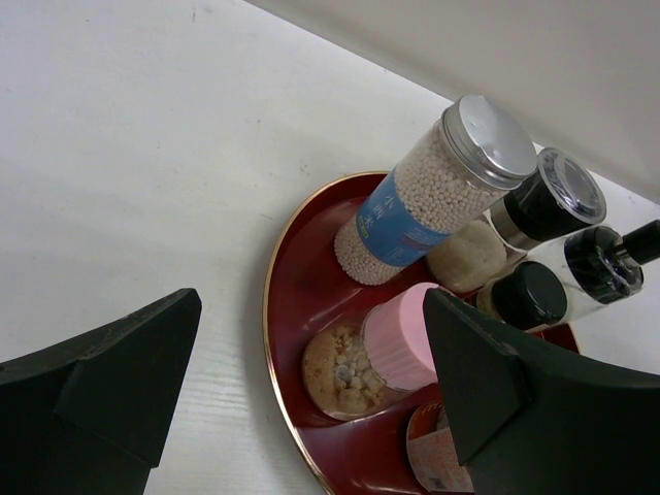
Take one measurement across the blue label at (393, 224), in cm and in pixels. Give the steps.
Physical span ≈ 5.3 cm
Edges: (369, 197), (420, 256)
Apparent span = sqrt((420 - 369)^2 + (256 - 197)^2) = 78 px
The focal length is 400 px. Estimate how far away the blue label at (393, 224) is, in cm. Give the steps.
Distance from the camera = focal length * physical span / apparent span = 400 * 5.3 / 78 = 27.2 cm
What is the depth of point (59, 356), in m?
0.085
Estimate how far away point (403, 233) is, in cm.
25.9
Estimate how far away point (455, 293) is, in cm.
36.7
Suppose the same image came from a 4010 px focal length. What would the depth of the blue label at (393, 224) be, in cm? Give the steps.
Distance from the camera = focal length * physical span / apparent span = 4010 * 5.3 / 78 = 272.5 cm
